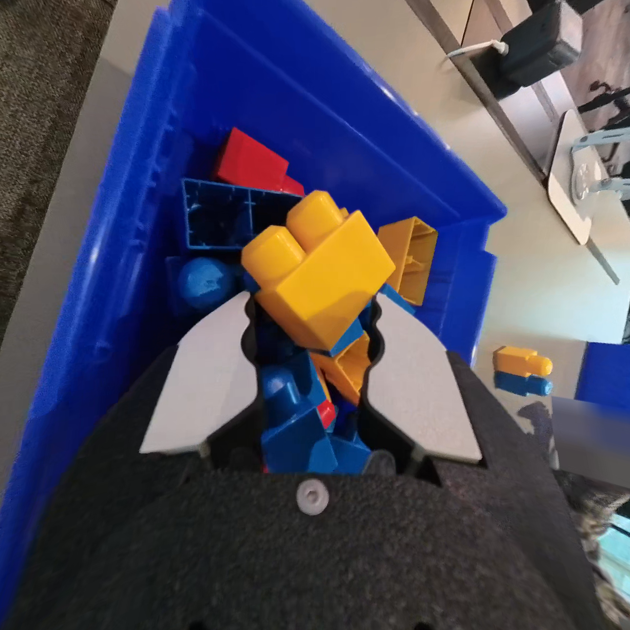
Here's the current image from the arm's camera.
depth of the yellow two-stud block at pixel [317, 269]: 4.7 inches
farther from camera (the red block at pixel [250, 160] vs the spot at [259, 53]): the red block at pixel [250, 160]
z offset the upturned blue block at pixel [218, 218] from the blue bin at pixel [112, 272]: 2.2 inches
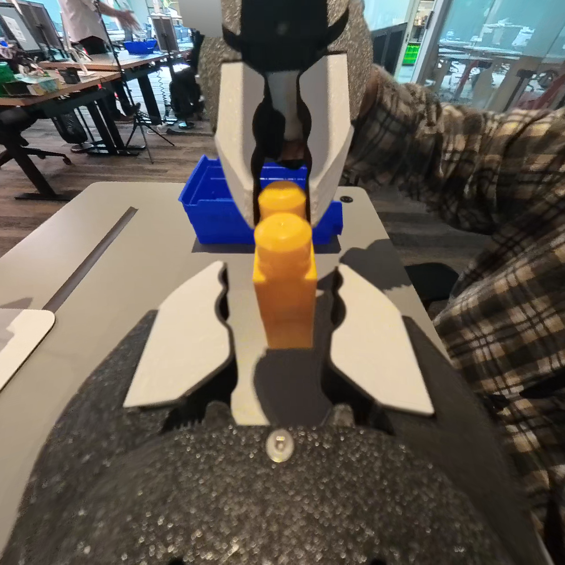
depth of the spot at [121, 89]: 111.1 inches
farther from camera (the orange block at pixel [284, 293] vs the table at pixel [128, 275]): the table
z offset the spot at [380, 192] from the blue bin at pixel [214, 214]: 71.4 inches
